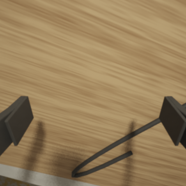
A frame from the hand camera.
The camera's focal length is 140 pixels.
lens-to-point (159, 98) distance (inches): 7.0
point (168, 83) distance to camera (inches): 6.6
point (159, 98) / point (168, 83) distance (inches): 0.8
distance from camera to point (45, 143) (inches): 8.6
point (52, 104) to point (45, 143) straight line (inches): 2.9
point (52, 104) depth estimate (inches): 7.3
